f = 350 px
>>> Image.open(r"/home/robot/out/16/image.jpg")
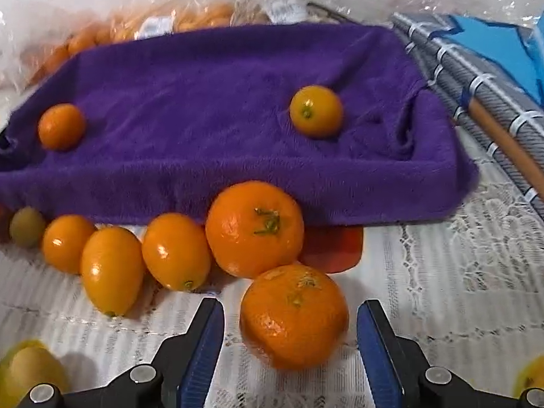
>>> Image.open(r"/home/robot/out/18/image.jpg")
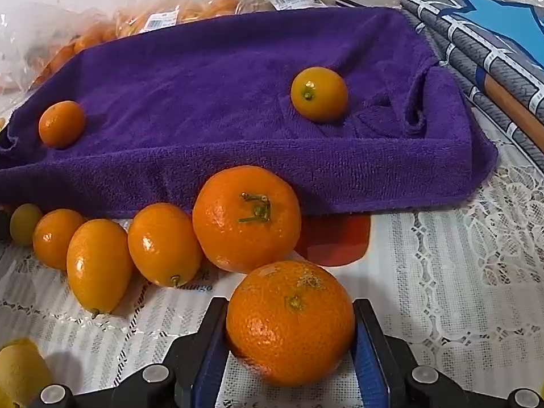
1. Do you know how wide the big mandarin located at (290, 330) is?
around 40 mm
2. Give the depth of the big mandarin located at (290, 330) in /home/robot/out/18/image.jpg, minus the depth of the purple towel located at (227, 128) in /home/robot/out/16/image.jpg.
-136 mm
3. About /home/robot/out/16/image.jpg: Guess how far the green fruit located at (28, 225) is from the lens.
around 169 mm
